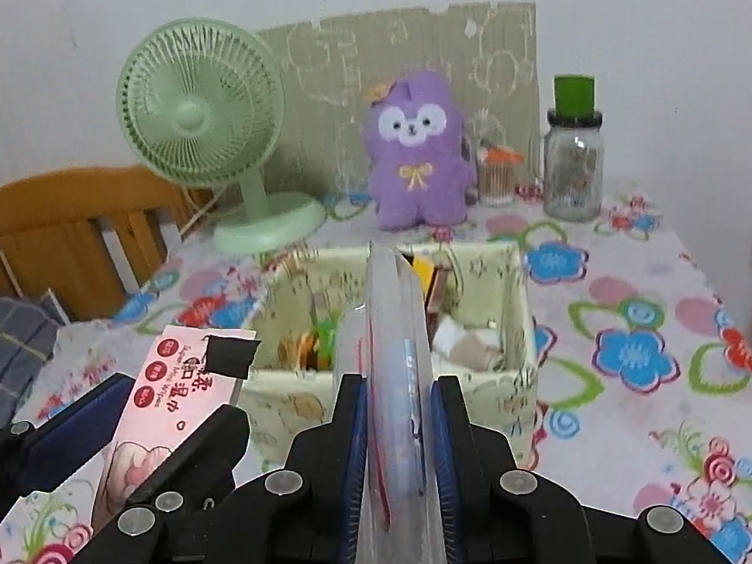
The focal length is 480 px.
[request] Would pushing the purple plush toy to the left, as seen from the camera, move it toward the green desk fan?
[reply] yes
[request] To separate the purple plush toy from the green desk fan by inserting the gripper between them, on which side of the green desk fan does it enter in the image, left or right?
[reply] right
